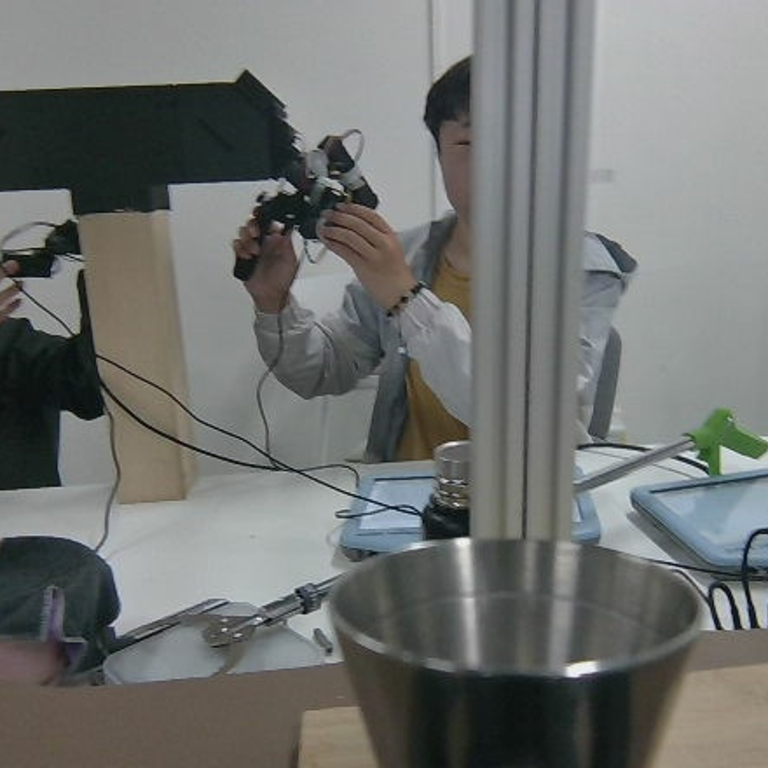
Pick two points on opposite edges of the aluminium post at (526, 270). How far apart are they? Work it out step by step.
True size ≈ 6.2 cm
Opposite edges: (476, 270), (584, 270)
Size in pixels = 584 − 476 = 108 px
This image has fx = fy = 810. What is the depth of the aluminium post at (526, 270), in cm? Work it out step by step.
Distance = focal length × true size ÷ size in pixels = 810 × 6.2 ÷ 108 = 46.5 cm
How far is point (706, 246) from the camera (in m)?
2.493
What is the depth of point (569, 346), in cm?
47.5
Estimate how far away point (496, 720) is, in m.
0.171
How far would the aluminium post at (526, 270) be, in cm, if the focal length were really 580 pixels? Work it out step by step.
Distance = focal length × true size ÷ size in pixels = 580 × 6.2 ÷ 108 = 33.3 cm
